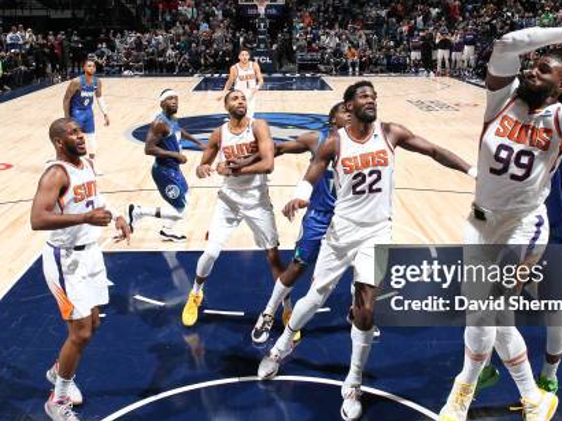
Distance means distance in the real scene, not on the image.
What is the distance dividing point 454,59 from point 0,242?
21.5 meters

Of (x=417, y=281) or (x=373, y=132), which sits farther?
(x=417, y=281)

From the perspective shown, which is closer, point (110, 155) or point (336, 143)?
point (336, 143)

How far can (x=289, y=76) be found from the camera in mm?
25387

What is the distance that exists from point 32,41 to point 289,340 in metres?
22.2

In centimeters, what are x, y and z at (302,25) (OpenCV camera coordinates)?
(84, -728, 2829)

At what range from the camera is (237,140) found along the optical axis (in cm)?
587

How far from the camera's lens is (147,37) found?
27.4m

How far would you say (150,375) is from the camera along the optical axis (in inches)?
200

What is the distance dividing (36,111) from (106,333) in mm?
13217

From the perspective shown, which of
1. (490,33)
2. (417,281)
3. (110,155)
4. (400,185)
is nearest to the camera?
(417,281)

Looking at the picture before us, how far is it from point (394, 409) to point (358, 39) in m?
24.3

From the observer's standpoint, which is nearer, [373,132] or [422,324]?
[373,132]

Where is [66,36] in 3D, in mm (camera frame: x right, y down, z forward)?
(-8266, -6715, 27941)

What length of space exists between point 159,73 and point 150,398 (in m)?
23.0

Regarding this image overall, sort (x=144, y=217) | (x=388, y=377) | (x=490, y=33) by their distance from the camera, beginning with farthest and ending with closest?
(x=490, y=33) → (x=144, y=217) → (x=388, y=377)

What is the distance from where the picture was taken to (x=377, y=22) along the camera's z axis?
29.5 m

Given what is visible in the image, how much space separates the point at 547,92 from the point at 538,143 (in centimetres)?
27

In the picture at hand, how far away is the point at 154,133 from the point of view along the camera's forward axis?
7301 millimetres

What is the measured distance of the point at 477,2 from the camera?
97.8 feet

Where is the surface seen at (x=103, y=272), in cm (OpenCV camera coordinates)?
(-108, 37, 446)

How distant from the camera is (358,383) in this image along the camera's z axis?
15.0 ft

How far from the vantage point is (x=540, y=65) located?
12.4ft
